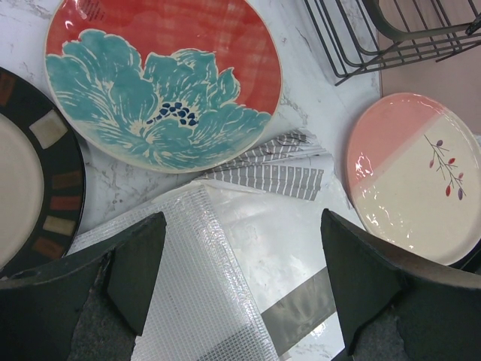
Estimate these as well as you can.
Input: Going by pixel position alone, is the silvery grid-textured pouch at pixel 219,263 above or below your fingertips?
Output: In the photo, the silvery grid-textured pouch at pixel 219,263 is below the fingertips.
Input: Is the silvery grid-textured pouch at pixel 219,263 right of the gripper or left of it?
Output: From what I can see, left.
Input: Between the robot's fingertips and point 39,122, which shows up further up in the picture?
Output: Point 39,122 is further up in the picture.
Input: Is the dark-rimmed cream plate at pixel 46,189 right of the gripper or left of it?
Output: From what I can see, left.
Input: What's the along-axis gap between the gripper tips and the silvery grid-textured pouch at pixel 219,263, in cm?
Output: About 3.1 cm.
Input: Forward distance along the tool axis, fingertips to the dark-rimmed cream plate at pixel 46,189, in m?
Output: 0.066 m forward.
